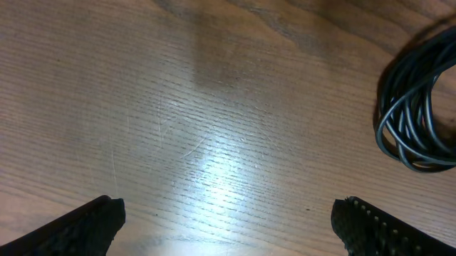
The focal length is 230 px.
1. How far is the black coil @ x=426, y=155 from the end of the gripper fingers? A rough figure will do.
148 mm
